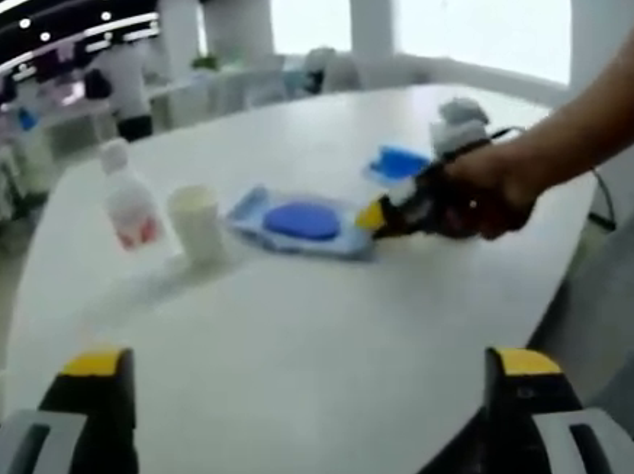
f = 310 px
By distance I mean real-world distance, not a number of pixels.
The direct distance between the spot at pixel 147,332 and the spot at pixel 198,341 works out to 6.3 centimeters.
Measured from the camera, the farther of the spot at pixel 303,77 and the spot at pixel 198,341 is the spot at pixel 303,77.
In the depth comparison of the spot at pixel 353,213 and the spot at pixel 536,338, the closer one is the spot at pixel 536,338.
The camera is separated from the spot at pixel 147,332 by 28.0 centimeters.
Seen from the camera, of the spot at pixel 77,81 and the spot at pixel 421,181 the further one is the spot at pixel 77,81.
